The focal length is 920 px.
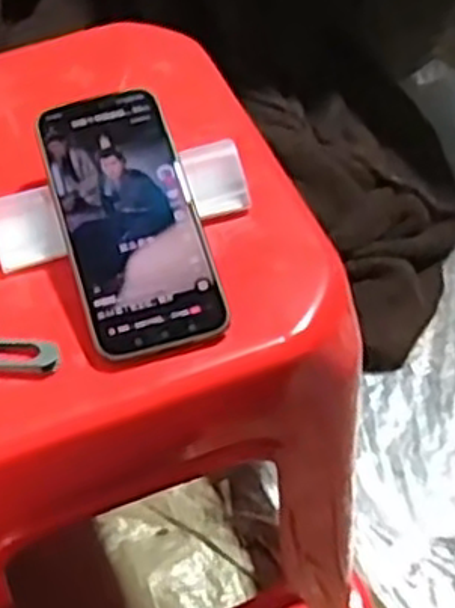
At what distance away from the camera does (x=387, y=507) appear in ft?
3.252

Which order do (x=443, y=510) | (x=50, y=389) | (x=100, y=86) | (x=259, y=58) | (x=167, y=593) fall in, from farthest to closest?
1. (x=259, y=58)
2. (x=443, y=510)
3. (x=167, y=593)
4. (x=100, y=86)
5. (x=50, y=389)

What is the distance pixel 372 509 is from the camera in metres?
0.990

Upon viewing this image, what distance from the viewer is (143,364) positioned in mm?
496

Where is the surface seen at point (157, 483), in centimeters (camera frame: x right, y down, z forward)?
(-4.4, 11.0, 57.1)

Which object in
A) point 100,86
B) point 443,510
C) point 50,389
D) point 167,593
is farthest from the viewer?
point 443,510

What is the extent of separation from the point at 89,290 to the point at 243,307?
0.085 m

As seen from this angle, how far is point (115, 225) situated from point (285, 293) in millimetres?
103

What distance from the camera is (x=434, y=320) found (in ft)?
3.704

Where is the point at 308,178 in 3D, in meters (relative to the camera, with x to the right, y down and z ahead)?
(0.089, -0.141, 1.055)

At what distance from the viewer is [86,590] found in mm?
864

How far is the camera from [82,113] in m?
0.538

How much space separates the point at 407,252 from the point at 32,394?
748 millimetres

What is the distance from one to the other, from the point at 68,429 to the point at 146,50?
28.2 cm

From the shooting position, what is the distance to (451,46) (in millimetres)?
1431

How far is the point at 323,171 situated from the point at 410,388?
265mm

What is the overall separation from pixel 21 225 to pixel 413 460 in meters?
0.624

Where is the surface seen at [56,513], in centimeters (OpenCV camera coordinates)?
(-10.1, 12.3, 54.0)

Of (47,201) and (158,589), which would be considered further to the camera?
(158,589)

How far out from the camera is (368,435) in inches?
40.68

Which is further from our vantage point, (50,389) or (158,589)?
(158,589)

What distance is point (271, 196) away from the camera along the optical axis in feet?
1.863

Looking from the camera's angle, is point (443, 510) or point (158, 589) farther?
point (443, 510)
